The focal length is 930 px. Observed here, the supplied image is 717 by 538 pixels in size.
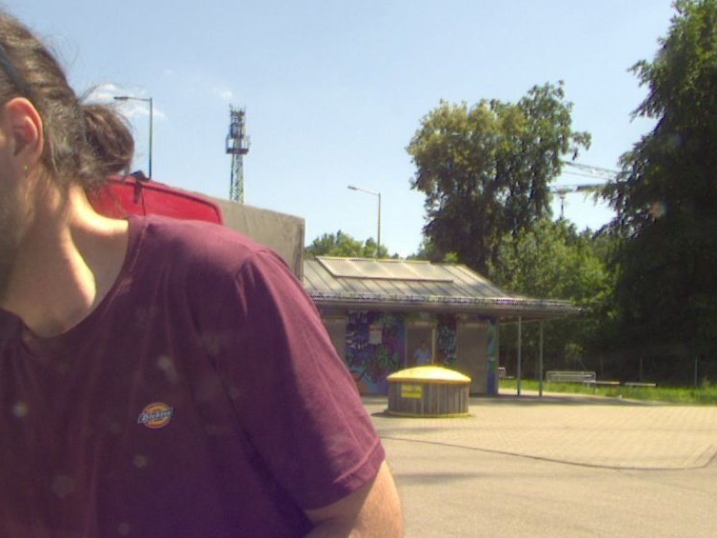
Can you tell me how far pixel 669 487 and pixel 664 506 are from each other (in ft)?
5.38

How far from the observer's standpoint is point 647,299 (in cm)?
5372

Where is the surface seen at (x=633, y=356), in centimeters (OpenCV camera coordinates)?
(1682, 529, 5838)

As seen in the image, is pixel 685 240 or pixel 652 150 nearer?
pixel 685 240

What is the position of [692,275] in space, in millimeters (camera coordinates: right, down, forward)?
(18209, 488, 52669)

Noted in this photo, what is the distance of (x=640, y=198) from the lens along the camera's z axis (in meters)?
55.1

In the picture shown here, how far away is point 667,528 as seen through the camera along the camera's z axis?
8.31m

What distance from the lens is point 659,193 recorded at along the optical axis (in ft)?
184

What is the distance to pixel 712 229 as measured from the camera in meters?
50.0

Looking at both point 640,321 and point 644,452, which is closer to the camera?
point 644,452

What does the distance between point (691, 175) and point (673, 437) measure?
3594 centimetres

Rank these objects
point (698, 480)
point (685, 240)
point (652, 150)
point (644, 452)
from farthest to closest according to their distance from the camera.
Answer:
point (652, 150) > point (685, 240) > point (644, 452) > point (698, 480)

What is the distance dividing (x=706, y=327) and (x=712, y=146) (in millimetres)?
10469

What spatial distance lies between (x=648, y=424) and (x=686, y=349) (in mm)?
36060

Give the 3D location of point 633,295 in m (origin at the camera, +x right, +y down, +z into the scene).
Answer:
(15.38, 1.58, 53.77)

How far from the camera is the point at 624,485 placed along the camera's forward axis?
11.3 m

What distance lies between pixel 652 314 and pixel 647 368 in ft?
10.6

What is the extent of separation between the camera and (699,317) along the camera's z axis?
52.1 metres

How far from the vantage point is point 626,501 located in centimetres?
988

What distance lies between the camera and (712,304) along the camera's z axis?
50.7 meters

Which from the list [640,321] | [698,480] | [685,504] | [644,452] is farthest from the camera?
[640,321]

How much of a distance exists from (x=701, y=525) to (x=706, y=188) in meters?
44.7

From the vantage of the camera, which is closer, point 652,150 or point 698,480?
point 698,480
